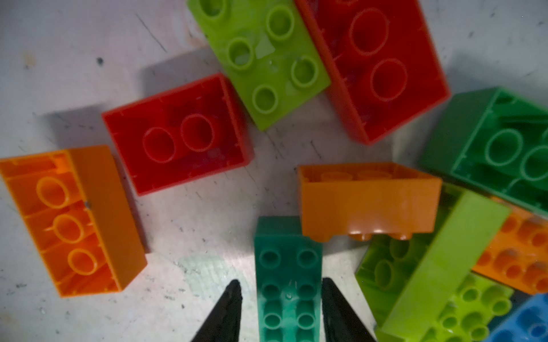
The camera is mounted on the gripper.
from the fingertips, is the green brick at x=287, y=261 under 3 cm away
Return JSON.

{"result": true}

